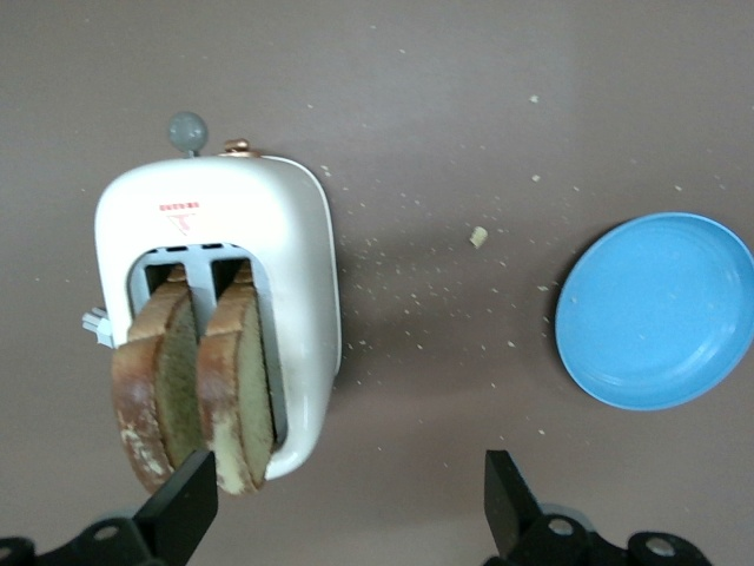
Is the slice positioned on the right or on the left of the blue plate at 655,315, as seen in the image? Answer in JSON.
Answer: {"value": "left"}
Would the fingertips end up beyond the slice if the gripper moved forward exactly 0.03 metres? Answer in JSON.
Answer: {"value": false}
Versus the slice, is the blue plate at 655,315 closer or farther in camera depth? Answer in JSON.
Answer: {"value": "farther"}
